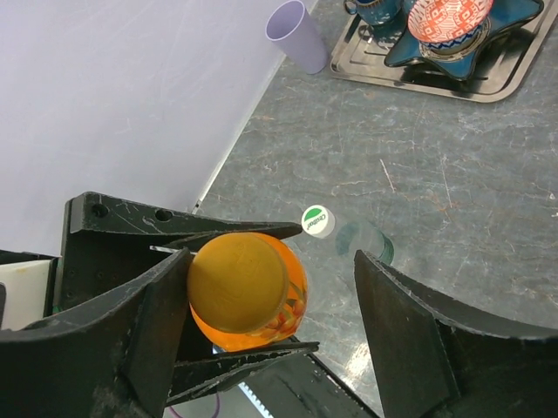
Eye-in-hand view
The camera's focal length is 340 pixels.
- How much jaw opening does the white-and-green cap @ [316, 221] require (m)?
- 0.034 m
- Pick the farther one: the white-and-green cap @ [316, 221] or the orange cap @ [237, 279].
- the white-and-green cap
- how far between the white-and-green cap @ [316, 221] and the orange cap @ [237, 279]
Use m.
- 0.222 m
